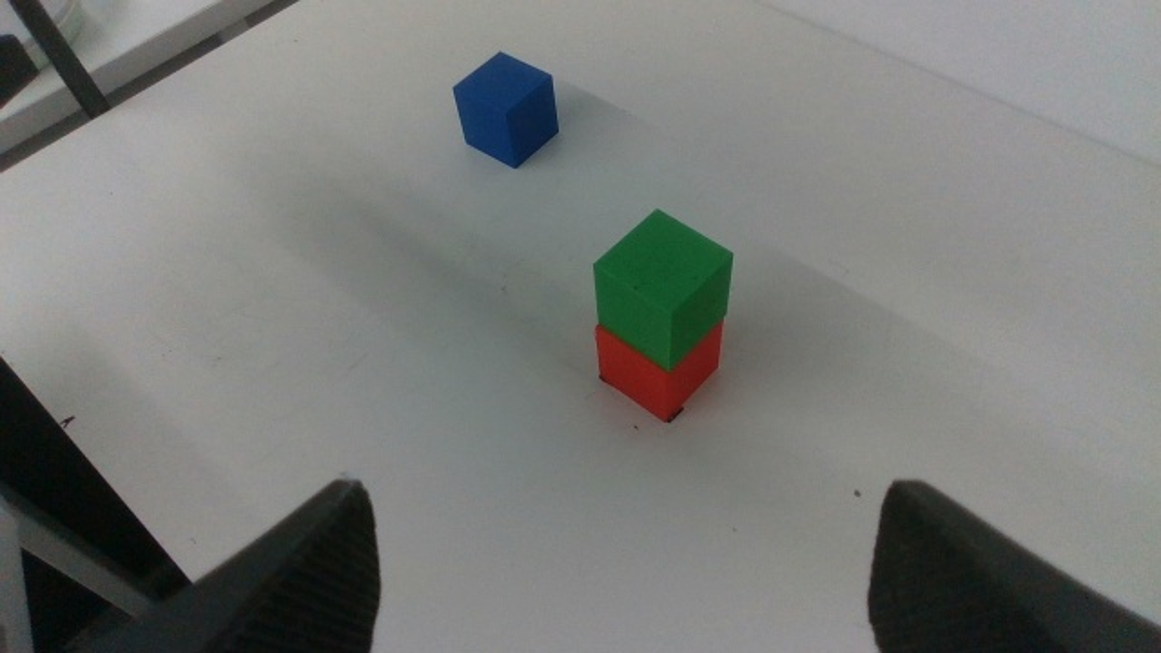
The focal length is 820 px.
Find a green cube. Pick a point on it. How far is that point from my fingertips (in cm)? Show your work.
Where the fingertips would meet: pixel (626, 543), depth ≈ 11.9 cm
Green cube: pixel (663, 271), depth ≈ 39.7 cm
Forward = object depth - fingertip depth = 39.7 - 11.9 = 27.8 cm
Right of the fingertips ≈ 3.3 cm
Down from the fingertips ≈ -5.8 cm
Distance = sqrt(forward^2 + right^2 + down^2) = sqrt(27.8^2 + 3.3^2 + (-5.8)^2) = 28.6 cm
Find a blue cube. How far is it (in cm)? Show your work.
Pixel: (505, 98)
Edges: (475, 71), (540, 146)
Apparent size = sqrt((540 - 475)^2 + (146 - 71)^2) = 99 px
Physical size ≈ 6.9 cm
Distance from the camera = focal length * physical size / apparent size = 820 * 6.9 / 99 = 57.2 cm
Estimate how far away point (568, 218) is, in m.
0.56
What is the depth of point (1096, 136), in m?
0.56
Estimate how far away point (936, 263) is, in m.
0.52
